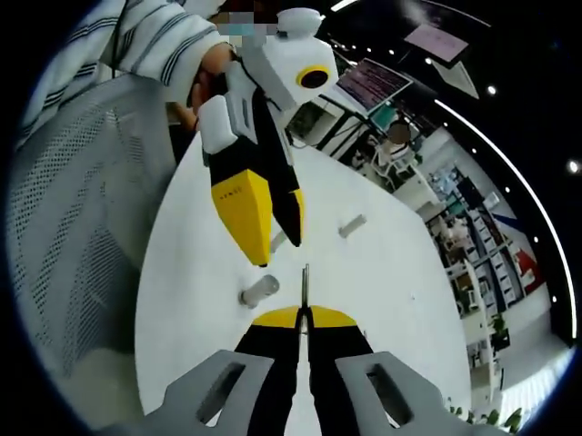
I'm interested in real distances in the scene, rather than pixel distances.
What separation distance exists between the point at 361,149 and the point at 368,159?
0.188 meters

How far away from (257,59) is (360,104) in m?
0.666

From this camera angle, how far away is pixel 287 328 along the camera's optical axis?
0.080 meters

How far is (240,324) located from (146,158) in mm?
241

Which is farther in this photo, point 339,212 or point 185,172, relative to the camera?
point 339,212

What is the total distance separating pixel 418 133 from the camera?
4.629 m

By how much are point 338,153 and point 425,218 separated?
2.538 meters

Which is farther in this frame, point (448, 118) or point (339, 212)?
point (448, 118)

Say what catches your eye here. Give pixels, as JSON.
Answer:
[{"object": "striped sleeve", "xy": [154, 45]}]

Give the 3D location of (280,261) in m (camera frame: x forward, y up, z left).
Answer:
(0.277, -0.056, 0.029)

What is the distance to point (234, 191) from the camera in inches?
3.65

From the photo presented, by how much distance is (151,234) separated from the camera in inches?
7.15

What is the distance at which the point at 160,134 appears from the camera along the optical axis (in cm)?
19.7

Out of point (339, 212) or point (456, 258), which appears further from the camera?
point (456, 258)

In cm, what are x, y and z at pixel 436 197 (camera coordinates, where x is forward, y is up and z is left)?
(302.2, 48.5, -261.1)

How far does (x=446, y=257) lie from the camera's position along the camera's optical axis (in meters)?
3.436

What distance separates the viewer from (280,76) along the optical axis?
11.1 centimetres

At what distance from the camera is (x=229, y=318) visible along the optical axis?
18.8 cm
